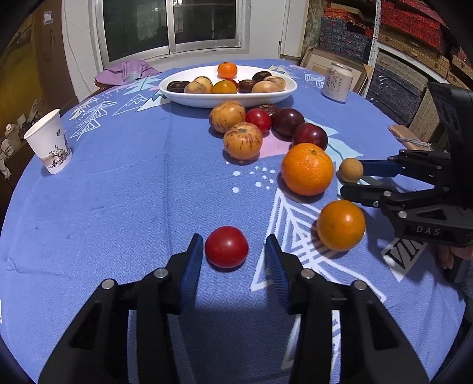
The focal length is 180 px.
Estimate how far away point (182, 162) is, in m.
0.182
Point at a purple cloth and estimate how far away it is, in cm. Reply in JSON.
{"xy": [125, 72], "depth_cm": 73.4}
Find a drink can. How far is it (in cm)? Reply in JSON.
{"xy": [339, 78], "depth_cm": 28.9}
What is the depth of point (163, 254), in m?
0.120
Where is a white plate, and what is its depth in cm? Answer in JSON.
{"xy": [202, 100], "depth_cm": 22.0}
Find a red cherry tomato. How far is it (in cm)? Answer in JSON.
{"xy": [225, 247], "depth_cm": 10.5}
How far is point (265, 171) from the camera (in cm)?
17.6
